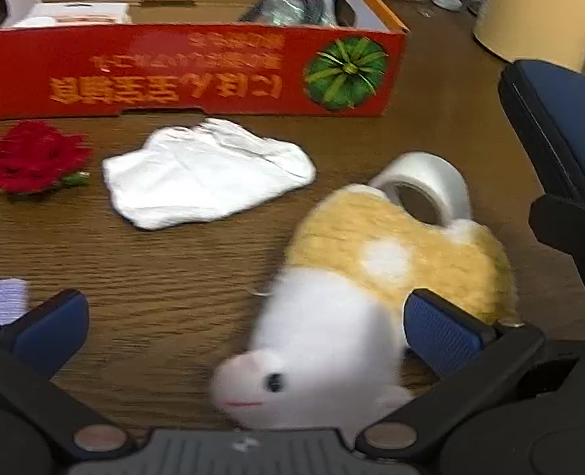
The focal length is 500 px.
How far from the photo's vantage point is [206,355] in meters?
0.203

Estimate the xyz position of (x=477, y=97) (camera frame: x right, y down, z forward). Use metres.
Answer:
(0.167, -0.120, 0.410)

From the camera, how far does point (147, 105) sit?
30.7 cm

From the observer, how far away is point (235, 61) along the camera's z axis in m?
0.296

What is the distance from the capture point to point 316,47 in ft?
0.983

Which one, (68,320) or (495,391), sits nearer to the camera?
(495,391)

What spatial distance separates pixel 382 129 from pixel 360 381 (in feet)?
0.752

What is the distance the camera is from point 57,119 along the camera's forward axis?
0.301m

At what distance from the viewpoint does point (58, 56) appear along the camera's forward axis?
26.6 cm

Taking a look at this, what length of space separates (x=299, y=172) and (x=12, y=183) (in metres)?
0.159

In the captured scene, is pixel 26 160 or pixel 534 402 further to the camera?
pixel 26 160

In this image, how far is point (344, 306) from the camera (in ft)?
0.558

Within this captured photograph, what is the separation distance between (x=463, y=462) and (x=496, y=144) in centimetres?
34.1

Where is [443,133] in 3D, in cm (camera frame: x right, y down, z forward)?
(11.5, -7.6, 35.6)

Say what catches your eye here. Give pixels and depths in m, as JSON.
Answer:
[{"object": "white cloth", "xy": [204, 173], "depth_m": 0.267}, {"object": "orange cardboard box", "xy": [164, 73], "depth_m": 0.293}, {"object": "tape roll", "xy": [423, 186], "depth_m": 0.225}, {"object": "red flower", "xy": [34, 160], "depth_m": 0.230}]

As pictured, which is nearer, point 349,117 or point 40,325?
point 40,325

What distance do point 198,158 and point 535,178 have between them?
240mm

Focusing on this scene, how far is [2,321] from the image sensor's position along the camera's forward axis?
0.620 ft
